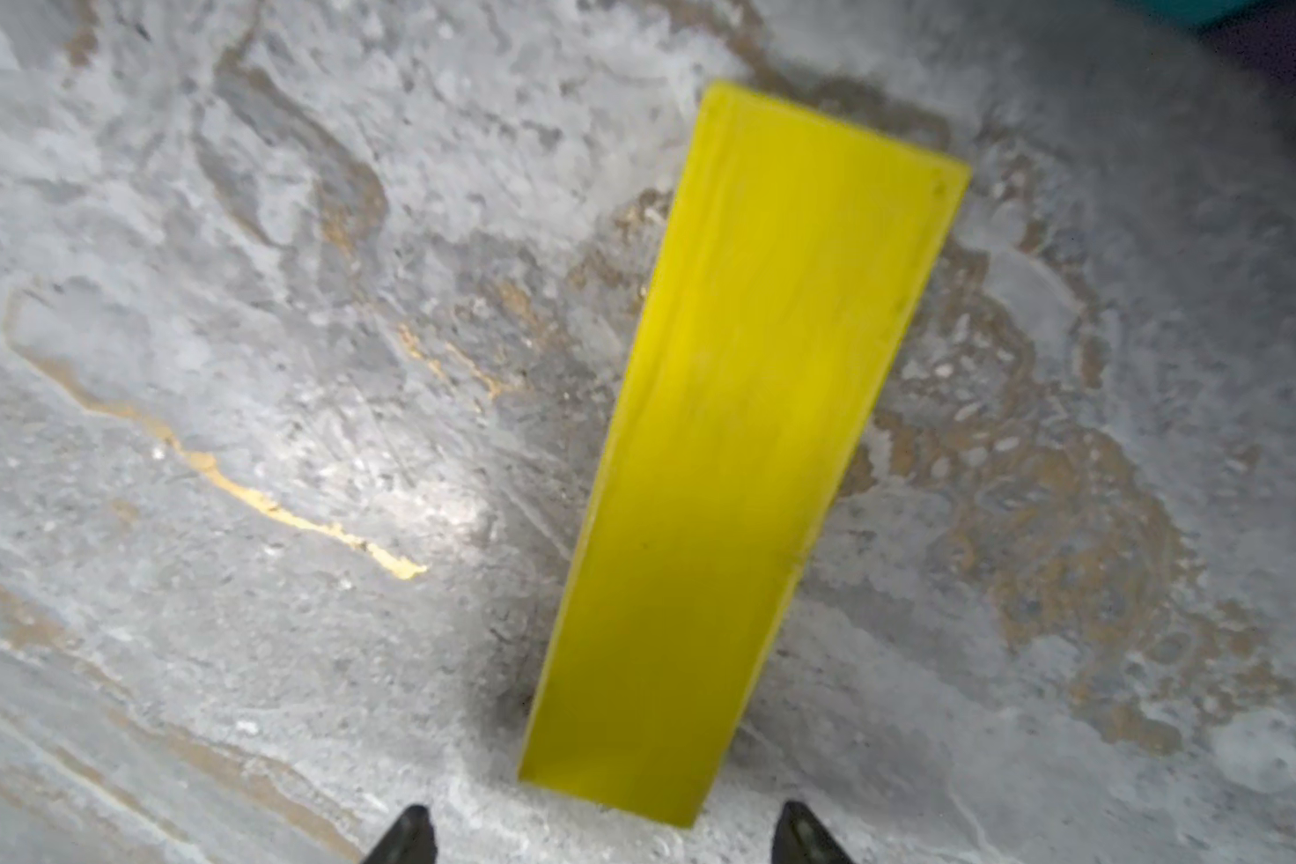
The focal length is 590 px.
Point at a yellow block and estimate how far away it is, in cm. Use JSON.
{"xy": [813, 211], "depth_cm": 6.4}
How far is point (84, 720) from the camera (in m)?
0.112
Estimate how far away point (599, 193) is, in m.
0.078
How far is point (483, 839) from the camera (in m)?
0.115
